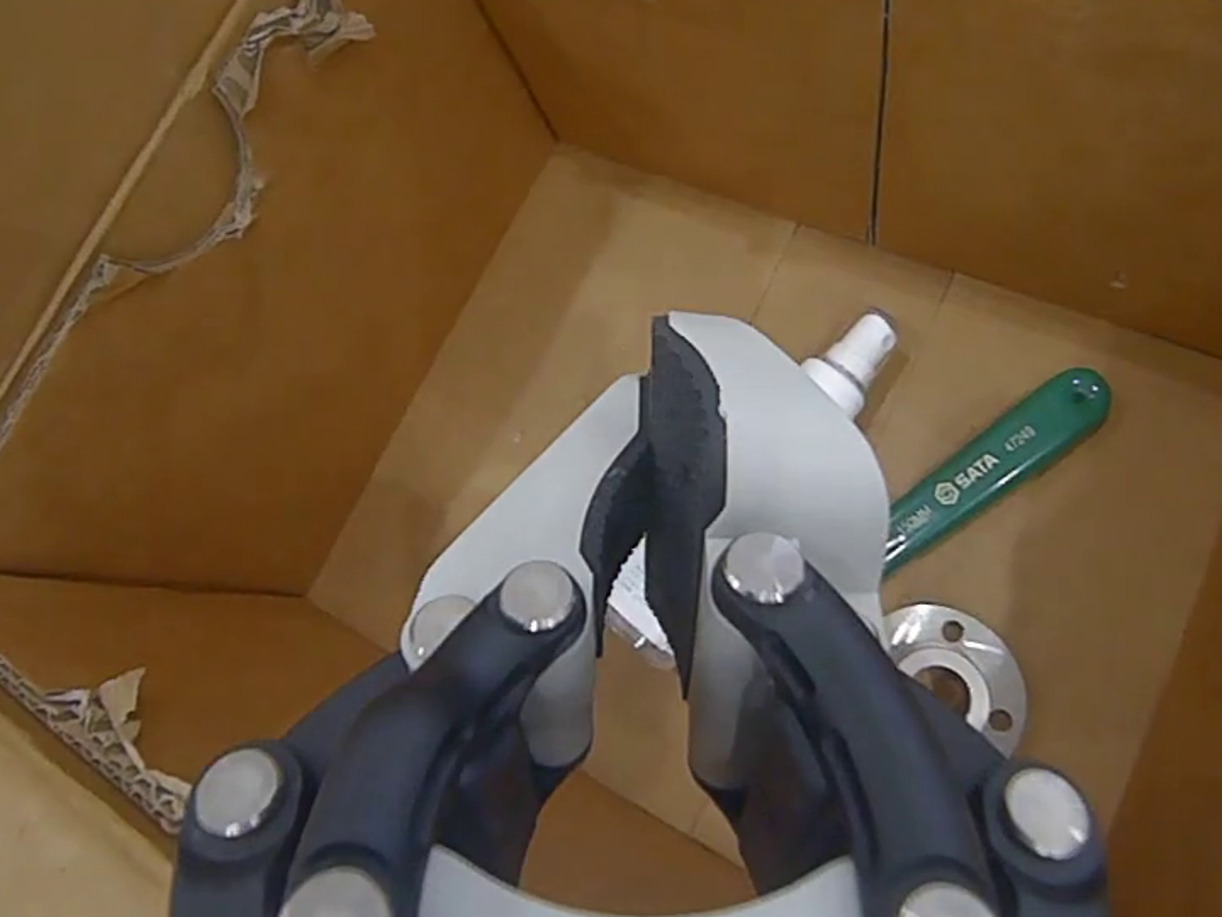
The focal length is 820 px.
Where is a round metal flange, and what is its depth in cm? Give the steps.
Pixel: (951, 652)
Edge pixels: (898, 608), (1027, 716)
Size in the image = sqrt((1027 - 898)^2 + (716 - 608)^2) = 168 px
Real size ≈ 5.1 cm
Depth = focal length * real size / size in the image = 820 * 5.1 / 168 = 24.9 cm
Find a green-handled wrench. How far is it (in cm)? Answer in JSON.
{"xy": [1065, 410], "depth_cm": 27.2}
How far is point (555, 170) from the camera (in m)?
0.36
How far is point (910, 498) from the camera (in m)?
0.28
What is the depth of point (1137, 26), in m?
0.17
